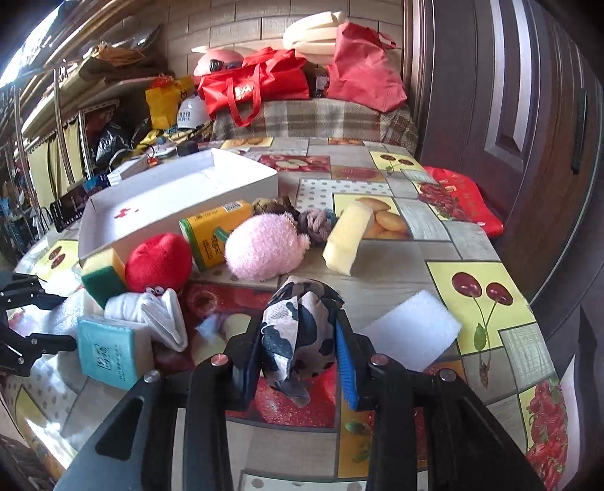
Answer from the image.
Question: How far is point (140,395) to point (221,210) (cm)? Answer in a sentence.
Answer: The real-world distance between point (140,395) and point (221,210) is approximately 18.6 centimetres.

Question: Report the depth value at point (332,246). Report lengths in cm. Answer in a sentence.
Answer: Point (332,246) appears at a camera distance of 19.4 centimetres.

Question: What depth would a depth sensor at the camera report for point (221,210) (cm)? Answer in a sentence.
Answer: Point (221,210) has a depth from the camera of 21.4 centimetres.

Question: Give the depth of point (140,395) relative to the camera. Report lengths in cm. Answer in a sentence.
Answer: The camera sees point (140,395) at a depth of 5.3 centimetres.

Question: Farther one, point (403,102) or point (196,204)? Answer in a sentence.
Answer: Of point (403,102) and point (196,204), the one sitting further away is point (403,102).

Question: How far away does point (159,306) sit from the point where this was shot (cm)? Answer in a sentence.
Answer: Along the camera's viewing axis, point (159,306) is 14.8 centimetres out.

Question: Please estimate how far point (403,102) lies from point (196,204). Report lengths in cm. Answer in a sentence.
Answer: Between point (403,102) and point (196,204), the distance is 67.6 centimetres.

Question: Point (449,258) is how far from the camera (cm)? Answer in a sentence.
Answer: As far as I can tell, point (449,258) is 23.4 centimetres from the camera.

